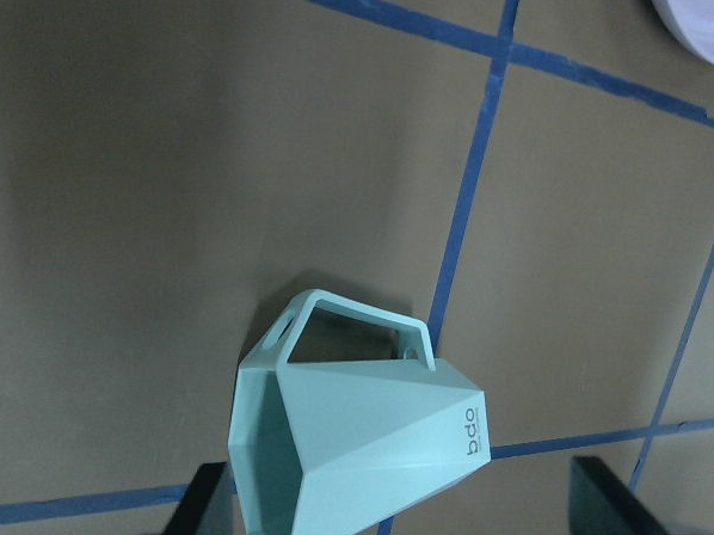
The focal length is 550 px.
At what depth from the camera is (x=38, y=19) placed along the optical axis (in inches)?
7.37

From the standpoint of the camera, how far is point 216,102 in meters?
0.221

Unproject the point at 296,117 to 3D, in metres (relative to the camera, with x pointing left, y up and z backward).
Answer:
(0.026, 0.064, -0.237)

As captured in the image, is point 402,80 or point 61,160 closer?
point 61,160

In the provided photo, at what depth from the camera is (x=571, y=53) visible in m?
0.294

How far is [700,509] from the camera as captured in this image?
0.524 meters

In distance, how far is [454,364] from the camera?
1.057 feet

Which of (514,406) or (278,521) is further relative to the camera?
(514,406)

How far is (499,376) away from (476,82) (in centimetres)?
17.5

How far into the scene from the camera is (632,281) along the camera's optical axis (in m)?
0.375

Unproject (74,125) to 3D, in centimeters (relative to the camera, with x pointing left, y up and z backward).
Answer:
(10.2, 5.1, -20.1)

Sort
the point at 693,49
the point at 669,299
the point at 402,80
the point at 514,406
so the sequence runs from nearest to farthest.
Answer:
the point at 402,80 < the point at 693,49 < the point at 514,406 < the point at 669,299

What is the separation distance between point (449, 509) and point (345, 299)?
0.185 metres

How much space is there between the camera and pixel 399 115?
259mm

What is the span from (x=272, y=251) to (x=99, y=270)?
0.235 feet

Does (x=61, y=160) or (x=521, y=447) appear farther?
(x=521, y=447)

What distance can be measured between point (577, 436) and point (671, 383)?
0.335ft

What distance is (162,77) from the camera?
0.687 ft

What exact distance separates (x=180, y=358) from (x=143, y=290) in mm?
36

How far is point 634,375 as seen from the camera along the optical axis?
16.10 inches

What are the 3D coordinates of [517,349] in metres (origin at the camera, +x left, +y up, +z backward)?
(-0.099, -0.051, -0.343)

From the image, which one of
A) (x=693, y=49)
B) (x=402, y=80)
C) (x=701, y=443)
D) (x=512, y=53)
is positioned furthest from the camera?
(x=701, y=443)

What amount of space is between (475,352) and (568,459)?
141 mm
